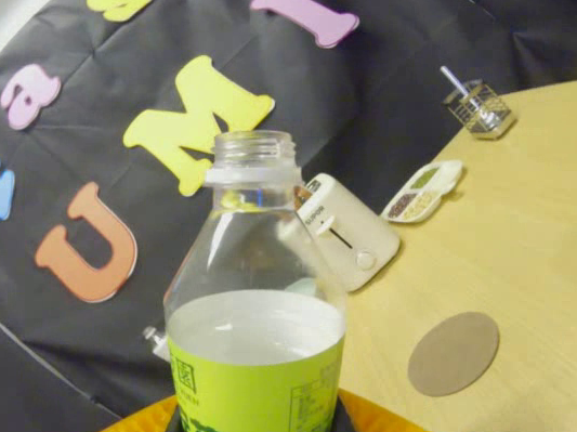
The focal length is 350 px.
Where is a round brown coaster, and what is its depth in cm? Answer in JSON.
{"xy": [454, 353], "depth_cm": 27.6}
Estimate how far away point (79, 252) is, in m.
0.86
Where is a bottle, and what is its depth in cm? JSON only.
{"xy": [257, 293], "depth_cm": 9.9}
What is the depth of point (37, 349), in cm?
83.5
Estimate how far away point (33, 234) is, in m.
0.85
